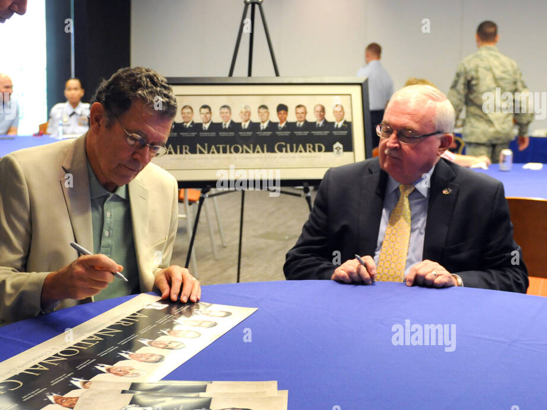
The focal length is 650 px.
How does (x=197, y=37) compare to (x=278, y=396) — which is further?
(x=197, y=37)

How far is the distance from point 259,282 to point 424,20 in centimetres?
840

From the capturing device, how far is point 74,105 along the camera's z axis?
7334 millimetres

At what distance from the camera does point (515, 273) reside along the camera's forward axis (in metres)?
2.21

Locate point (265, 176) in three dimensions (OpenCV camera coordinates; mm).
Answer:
(-42, -142, 3228)

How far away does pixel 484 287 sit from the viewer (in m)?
2.11

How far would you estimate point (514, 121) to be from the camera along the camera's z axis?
6.55 metres

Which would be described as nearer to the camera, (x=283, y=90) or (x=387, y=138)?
(x=387, y=138)

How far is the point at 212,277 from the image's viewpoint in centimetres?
517

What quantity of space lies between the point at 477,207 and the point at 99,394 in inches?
62.1

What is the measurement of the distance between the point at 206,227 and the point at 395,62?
4.47 meters

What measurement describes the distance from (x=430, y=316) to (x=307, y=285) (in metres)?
0.39

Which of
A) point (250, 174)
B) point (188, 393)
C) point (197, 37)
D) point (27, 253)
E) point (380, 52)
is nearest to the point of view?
point (188, 393)

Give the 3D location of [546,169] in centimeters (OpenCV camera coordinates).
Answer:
(196, -26, 473)

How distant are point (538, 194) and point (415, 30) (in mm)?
6501

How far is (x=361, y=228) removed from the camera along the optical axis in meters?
2.35

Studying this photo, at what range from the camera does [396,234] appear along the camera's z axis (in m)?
2.32

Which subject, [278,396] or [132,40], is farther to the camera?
[132,40]

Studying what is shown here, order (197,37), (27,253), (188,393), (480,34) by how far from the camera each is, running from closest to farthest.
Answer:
(188,393), (27,253), (480,34), (197,37)

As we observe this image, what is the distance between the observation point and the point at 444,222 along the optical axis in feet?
7.45

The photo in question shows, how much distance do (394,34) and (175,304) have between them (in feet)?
28.8

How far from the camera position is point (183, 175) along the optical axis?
3.20m

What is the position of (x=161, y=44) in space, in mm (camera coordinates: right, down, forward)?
(-1989, -2844, 11449)
